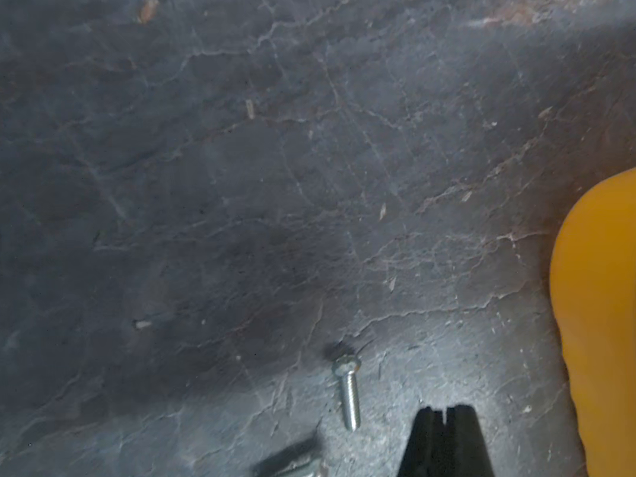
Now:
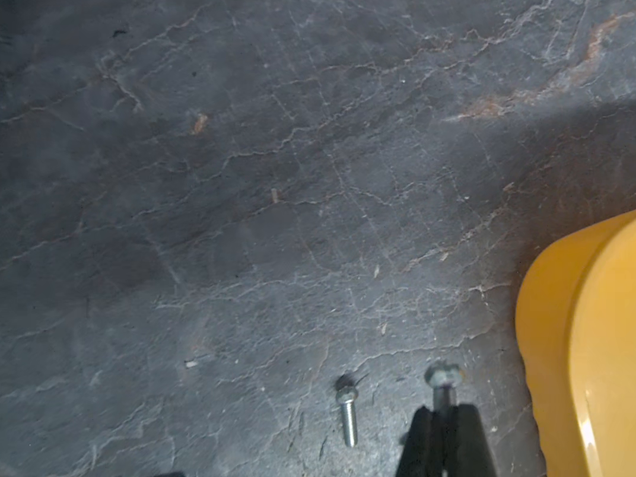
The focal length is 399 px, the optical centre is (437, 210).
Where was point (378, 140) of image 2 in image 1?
[383, 45]
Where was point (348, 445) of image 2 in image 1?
[349, 428]
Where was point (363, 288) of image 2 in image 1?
[367, 232]
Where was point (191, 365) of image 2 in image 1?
[143, 325]
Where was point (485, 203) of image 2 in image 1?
[516, 132]
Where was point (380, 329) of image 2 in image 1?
[388, 284]
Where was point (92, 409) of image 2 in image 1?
[8, 381]
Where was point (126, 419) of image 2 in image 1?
[56, 394]
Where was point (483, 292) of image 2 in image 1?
[515, 241]
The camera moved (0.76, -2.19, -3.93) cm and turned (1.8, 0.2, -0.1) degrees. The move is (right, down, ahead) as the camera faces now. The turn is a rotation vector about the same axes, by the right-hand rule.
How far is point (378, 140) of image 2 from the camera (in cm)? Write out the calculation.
Match in image 1: (383, 45)
Lens distortion: small, but non-square pixels can throw off triangulation
Depth by eye ≈ 18.9 cm
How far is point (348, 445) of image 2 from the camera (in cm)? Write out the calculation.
Match in image 1: (349, 428)
Lens distortion: small, but non-square pixels can throw off triangulation
Depth by eye ≈ 17.7 cm
